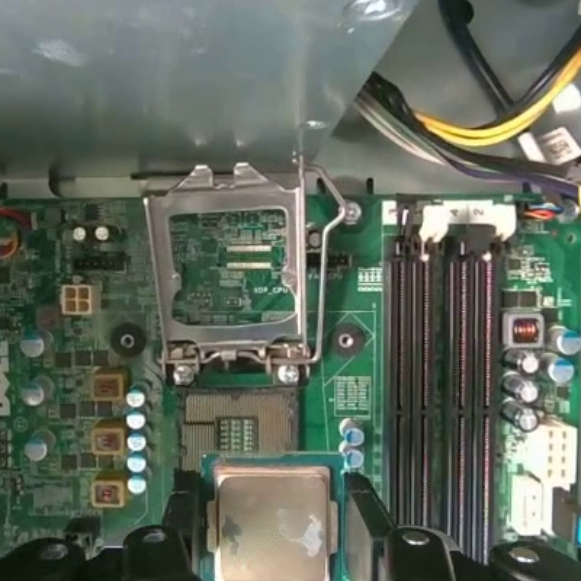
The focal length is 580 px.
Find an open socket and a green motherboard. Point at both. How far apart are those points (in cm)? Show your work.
Open socket: pixel (236, 424), depth ≈ 19.4 cm
Green motherboard: pixel (29, 358), depth ≈ 19.9 cm
Offset in the image plane ≈ 7.5 cm
Depth offset = 19.9 - 19.4 = 0.5 cm
Total distance = √(offset in the image plane² + depth offset²) = √(7.5² + 0.5²) = 7.5 cm
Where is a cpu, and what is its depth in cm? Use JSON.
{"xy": [272, 526], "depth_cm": 15.1}
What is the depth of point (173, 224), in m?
0.196
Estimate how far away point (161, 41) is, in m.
0.077
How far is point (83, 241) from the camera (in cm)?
19.3
